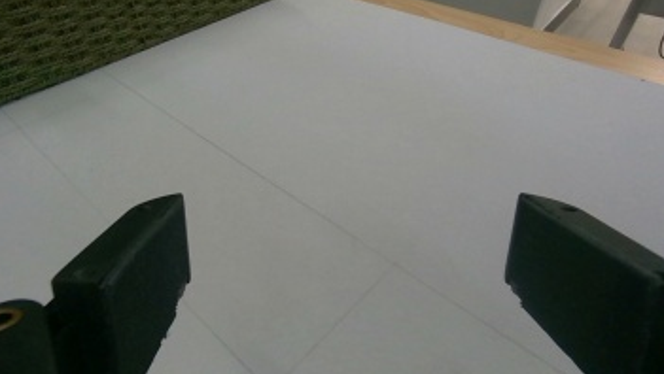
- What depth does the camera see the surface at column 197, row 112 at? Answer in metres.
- 0.334 m
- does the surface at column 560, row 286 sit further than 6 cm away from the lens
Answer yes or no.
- yes
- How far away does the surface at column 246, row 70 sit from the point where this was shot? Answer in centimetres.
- 38.4 cm
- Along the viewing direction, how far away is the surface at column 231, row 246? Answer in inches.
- 9.3 in
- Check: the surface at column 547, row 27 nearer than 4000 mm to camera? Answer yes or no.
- yes
